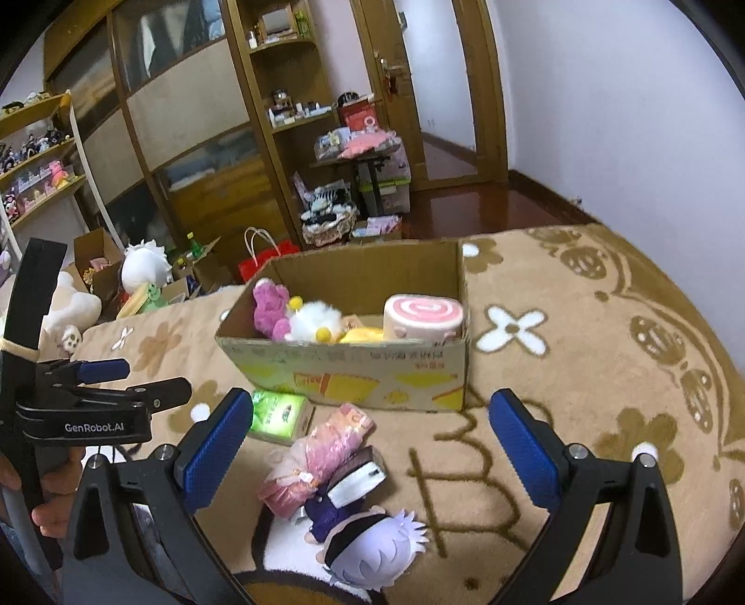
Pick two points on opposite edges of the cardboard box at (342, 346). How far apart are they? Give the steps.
Actual size ≈ 17.6 cm
Edge pixels: (342, 246), (342, 403)
Size in pixels = 403 − 246 = 157 px
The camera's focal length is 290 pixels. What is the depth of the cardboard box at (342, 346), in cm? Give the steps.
Depth = focal length × actual size ÷ size in pixels = 290 × 17.6 ÷ 157 = 32.5 cm
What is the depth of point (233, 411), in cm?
8.9
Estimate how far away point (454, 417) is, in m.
0.261
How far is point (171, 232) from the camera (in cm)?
129.5
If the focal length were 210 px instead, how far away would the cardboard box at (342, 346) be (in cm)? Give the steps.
Depth = focal length × actual size ÷ size in pixels = 210 × 17.6 ÷ 157 = 23.5 cm
